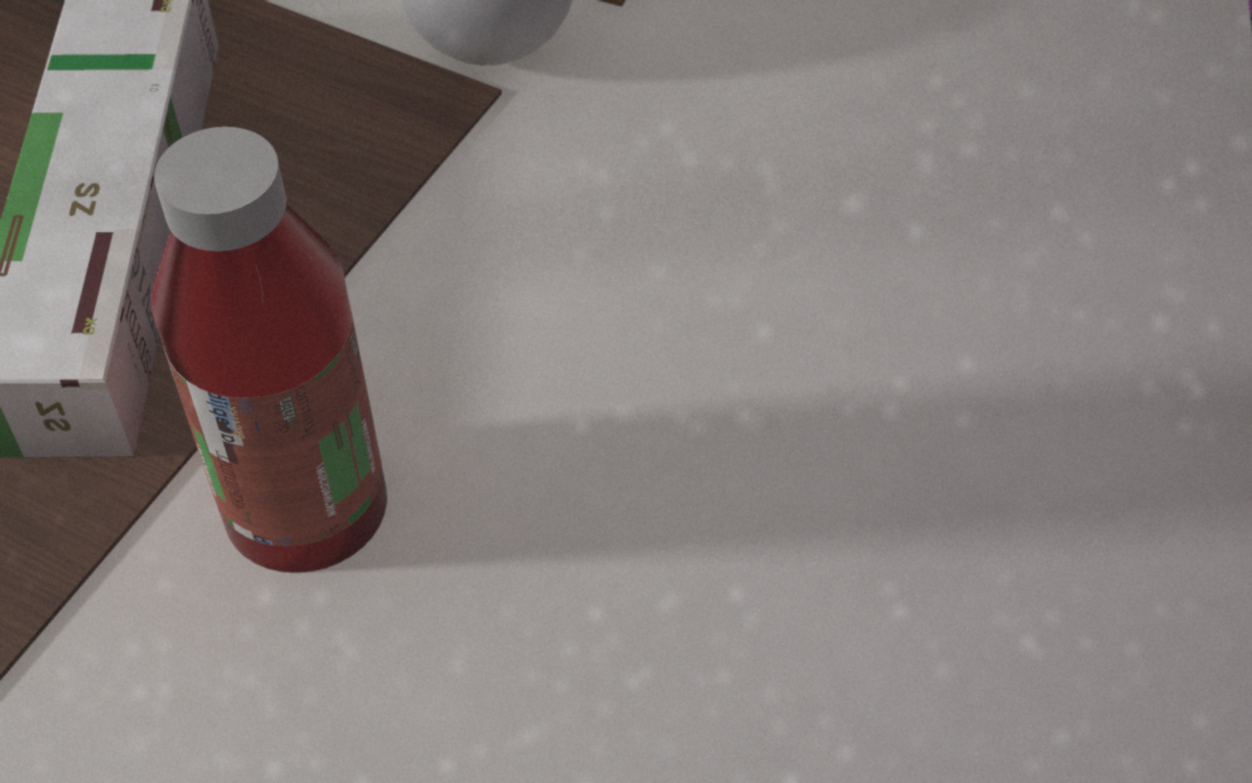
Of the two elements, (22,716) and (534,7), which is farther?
(534,7)

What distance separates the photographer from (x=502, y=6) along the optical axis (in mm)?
616

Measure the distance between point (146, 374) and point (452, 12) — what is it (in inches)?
6.59

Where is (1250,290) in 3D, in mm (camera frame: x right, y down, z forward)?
(212, -34, 594)

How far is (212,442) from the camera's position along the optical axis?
481mm

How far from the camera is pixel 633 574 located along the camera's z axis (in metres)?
0.53

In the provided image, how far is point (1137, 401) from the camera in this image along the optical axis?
0.56m

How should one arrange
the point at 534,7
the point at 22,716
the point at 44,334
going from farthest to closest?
the point at 534,7 → the point at 44,334 → the point at 22,716

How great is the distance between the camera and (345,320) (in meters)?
0.47

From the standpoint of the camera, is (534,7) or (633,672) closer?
(633,672)

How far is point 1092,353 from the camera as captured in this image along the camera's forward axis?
1.893 ft

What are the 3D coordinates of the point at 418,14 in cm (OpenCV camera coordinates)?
(-7.4, -13.5, 62.8)

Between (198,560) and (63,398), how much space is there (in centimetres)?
6.3

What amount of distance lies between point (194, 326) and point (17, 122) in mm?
244

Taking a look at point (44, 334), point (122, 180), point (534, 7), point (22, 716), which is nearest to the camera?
point (22, 716)

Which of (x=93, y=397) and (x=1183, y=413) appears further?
(x=1183, y=413)

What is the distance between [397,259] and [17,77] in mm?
176

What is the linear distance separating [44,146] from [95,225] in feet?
0.14

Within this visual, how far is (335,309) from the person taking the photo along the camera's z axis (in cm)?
45.8

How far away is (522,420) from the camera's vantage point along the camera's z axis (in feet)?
1.84

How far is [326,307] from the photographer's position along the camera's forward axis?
45.5 cm

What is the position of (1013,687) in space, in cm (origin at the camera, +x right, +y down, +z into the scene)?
(11.1, 8.5, 50.2)

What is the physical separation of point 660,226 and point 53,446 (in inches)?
8.49
